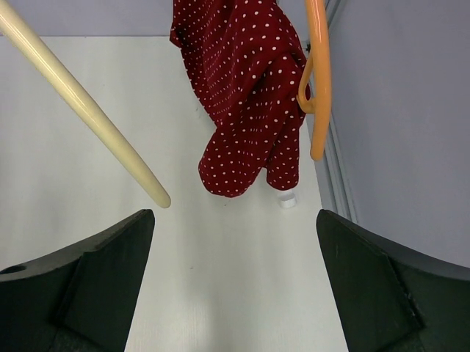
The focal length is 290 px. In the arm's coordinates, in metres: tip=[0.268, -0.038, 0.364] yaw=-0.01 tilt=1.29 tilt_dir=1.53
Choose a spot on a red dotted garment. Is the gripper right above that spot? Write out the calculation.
Red dotted garment: at (244, 58)
Going straight down, the gripper lands at: (222, 278)
Offset right in the picture ≈ 0.013 m
Offset up in the picture ≈ 0.169 m
Picture right, in the arm's axes = (cos(yaw), sin(yaw)) = (cos(-0.01), sin(-0.01)) = (1.000, -0.010)
Picture up, in the arm's axes = (-sin(yaw), cos(yaw)) = (0.010, 1.000)
Move = offset right · picture right + offset up · picture up = 0.013 · (1.000, -0.010) + 0.169 · (0.010, 1.000) = (0.015, 0.169) m
Goal = tip + move = (0.268, -0.038) + (0.015, 0.169) = (0.283, 0.131) m
Length of the move = √(0.015² + 0.169²) = 0.170 m
Lined up (within 0.02 m)? 0.170 ≥ 0.02, so no
